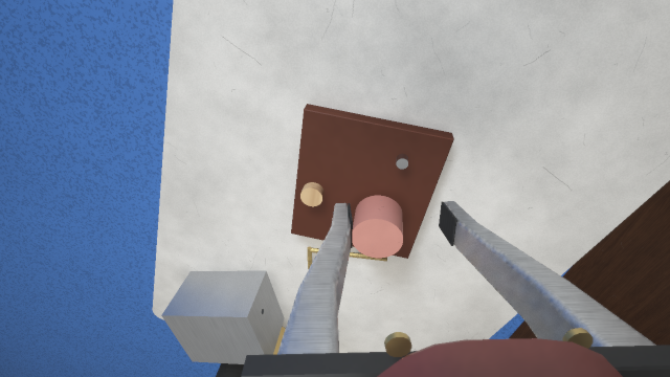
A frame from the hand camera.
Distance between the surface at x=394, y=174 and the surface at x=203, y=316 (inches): 7 inches
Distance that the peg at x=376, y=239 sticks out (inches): 1 inch
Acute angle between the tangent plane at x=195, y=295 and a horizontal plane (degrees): 90 deg
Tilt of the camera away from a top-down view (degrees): 35 deg
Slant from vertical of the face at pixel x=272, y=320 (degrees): 0 deg
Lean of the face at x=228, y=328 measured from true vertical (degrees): 90 deg
